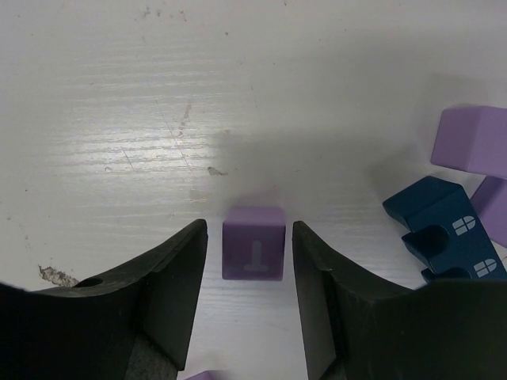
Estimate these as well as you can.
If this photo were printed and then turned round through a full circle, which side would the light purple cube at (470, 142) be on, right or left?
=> right
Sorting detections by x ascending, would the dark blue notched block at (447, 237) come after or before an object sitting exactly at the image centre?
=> after
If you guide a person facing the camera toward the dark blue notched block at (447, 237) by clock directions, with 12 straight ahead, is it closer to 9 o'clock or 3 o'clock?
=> 9 o'clock
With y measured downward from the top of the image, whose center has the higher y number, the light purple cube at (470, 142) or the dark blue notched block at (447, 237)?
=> the dark blue notched block
